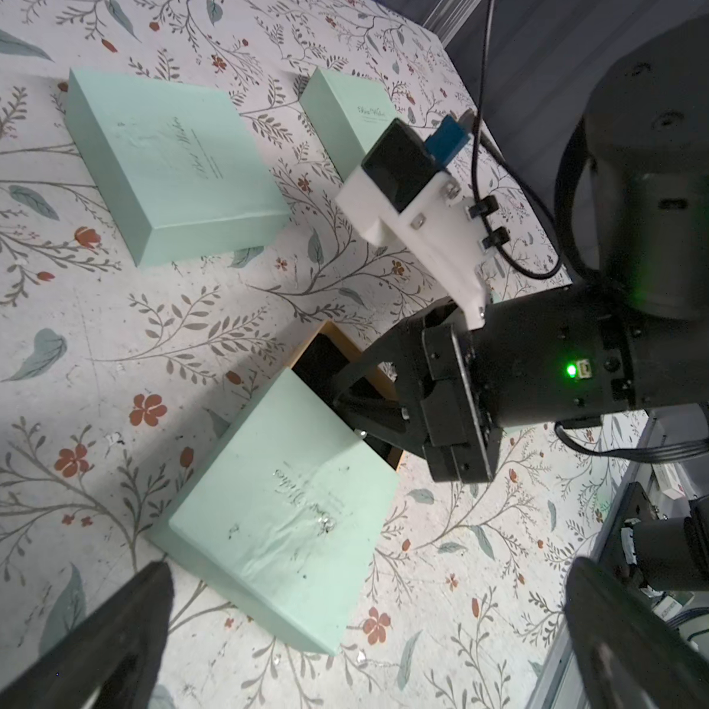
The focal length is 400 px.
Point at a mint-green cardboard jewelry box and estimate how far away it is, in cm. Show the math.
Position in the image: (274, 523)
Edge pixels: (213, 450), (368, 568)
Apparent size = √((368 − 213)² + (568 − 450)²) = 195 px
Real size ≈ 9.5 cm
Distance from the camera = focal length × real size / apparent size = 400 × 9.5 / 195 = 19.5 cm
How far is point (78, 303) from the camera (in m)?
0.198
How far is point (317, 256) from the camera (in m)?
0.314
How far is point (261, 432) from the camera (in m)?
0.190
